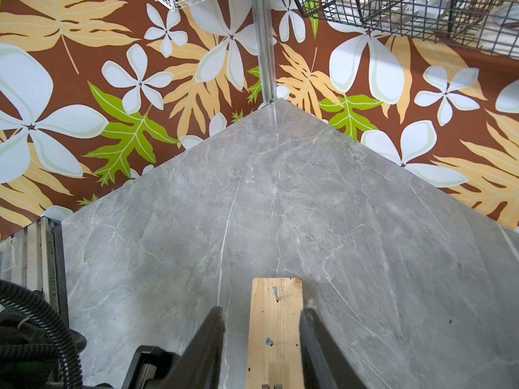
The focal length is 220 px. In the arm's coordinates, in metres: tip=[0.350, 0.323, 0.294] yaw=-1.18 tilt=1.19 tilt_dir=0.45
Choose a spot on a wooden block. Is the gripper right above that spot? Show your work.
Wooden block: at (275, 362)
Going straight down, the gripper lands at: (285, 372)
Gap right in the picture ~ -0.013 m
Gap up in the picture ~ 0.010 m
Picture right, in the arm's axes = (cos(yaw), sin(yaw)) = (cos(-1.18), sin(-1.18)) = (0.381, -0.925)
Picture up, in the arm's axes = (-sin(yaw), cos(yaw)) = (0.925, 0.381)
Move = gap right * picture right + gap up * picture up = -0.013 * (0.381, -0.925) + 0.010 * (0.925, 0.381) = (0.004, 0.016) m
Goal = tip + move = (0.350, 0.323) + (0.004, 0.016) = (0.354, 0.339) m
Distance to move = sqrt(0.004**2 + 0.016**2) = 0.016 m
Lined up (within 0.02 m)? 0.016 < 0.02, so yes
